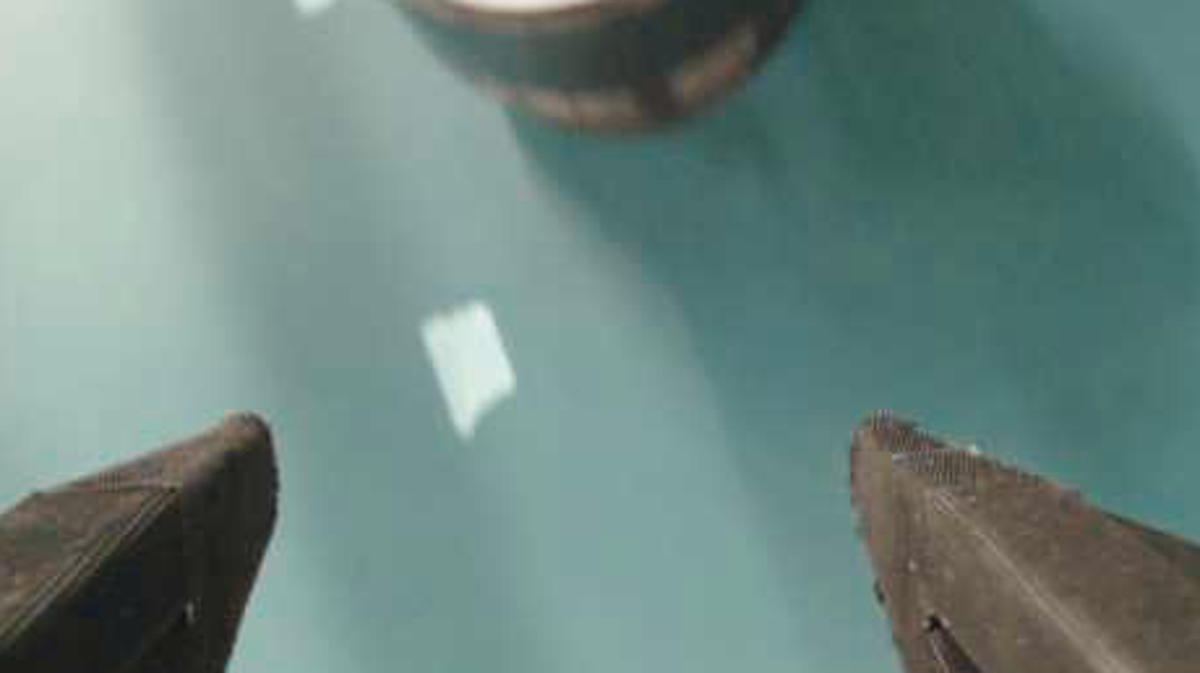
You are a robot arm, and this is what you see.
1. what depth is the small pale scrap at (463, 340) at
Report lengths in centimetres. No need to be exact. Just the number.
28
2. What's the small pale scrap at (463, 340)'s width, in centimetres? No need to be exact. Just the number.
1
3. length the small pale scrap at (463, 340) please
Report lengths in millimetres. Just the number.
17
